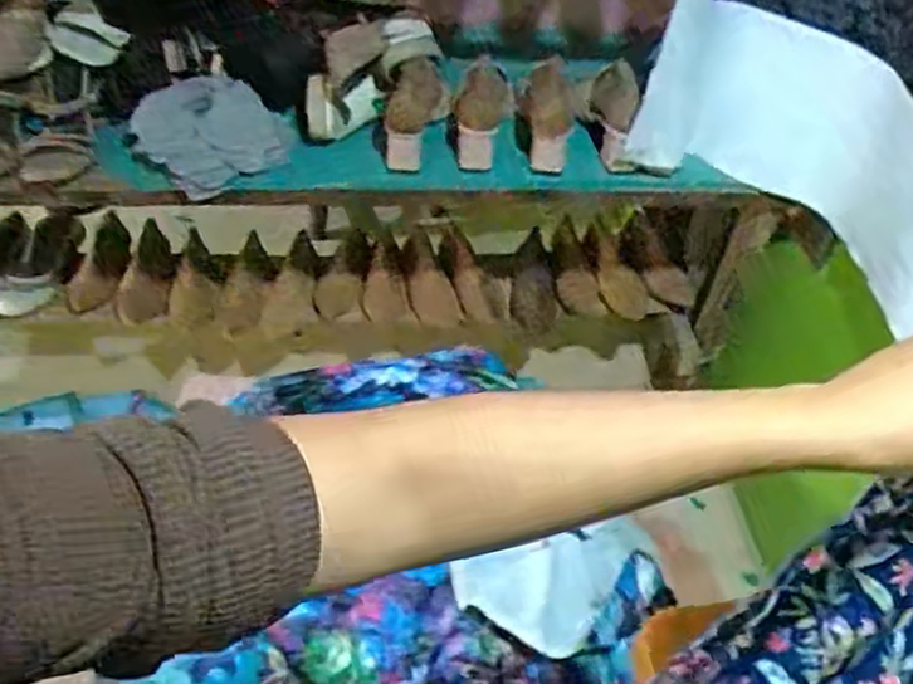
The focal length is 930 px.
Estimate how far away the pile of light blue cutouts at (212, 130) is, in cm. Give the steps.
Endpoints: (132, 152), (258, 95)
True size ≈ 18.9 cm
Size in pixels = √((258 - 132)² + (152 - 95)²) = 138 px
Distance = focal length × true size / size in pixels = 930 × 18.9 / 138 = 127.4 cm
